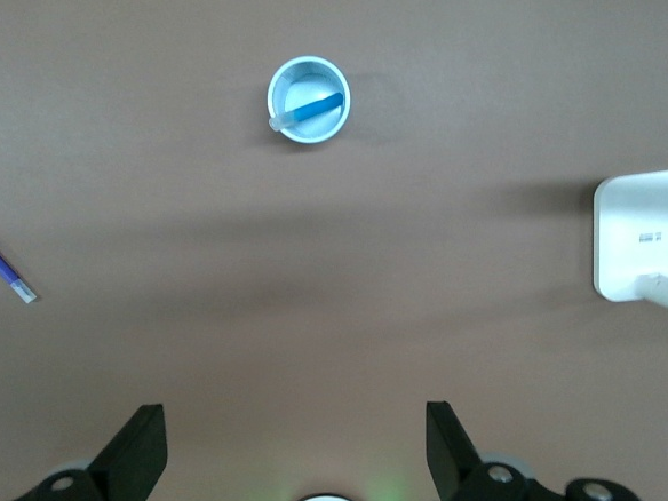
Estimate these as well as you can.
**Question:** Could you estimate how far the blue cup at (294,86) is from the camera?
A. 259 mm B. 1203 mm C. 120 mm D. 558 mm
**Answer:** D

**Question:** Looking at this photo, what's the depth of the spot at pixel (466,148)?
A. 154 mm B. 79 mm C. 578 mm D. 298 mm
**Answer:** C

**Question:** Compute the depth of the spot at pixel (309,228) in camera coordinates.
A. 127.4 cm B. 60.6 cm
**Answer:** B

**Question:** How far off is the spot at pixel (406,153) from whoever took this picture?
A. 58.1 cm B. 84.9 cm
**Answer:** A

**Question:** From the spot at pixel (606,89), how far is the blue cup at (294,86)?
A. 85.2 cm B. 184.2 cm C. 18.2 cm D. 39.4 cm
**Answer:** D

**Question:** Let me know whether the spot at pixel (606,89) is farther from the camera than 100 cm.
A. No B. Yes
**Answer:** A

